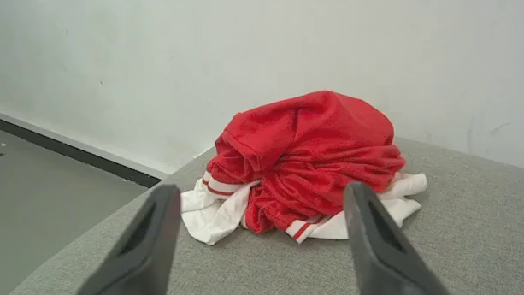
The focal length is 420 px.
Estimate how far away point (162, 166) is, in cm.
106.8
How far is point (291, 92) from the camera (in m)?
0.792
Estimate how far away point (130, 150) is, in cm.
111.3
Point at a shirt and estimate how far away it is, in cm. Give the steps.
Position in the image: (306, 158)
Edge pixels: (202, 173), (405, 160)
Span in pixels = sqrt((405 - 202)^2 + (173 - 160)^2) = 203 px
Actual span: about 18.1 cm
Distance from the camera = focal length * actual span / span in pixels = 420 * 18.1 / 203 = 37.4 cm
